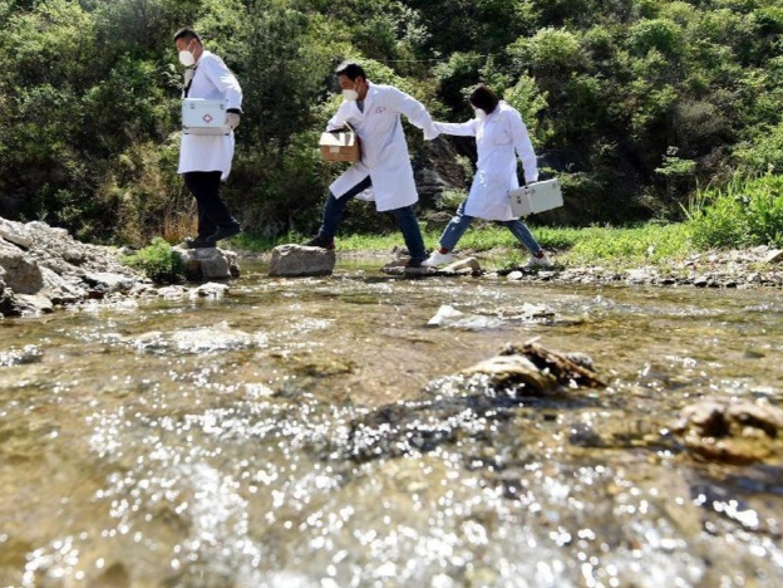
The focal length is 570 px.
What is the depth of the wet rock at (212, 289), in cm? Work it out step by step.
Edge pixels: (193, 289), (227, 292)
Real size ≈ 32.9 cm
Apparent size = sqrt((227 - 193)^2 + (292 - 289)^2) = 34 px
Distance = focal length * real size / apparent size = 570 * 32.9 / 34 = 551.6 cm
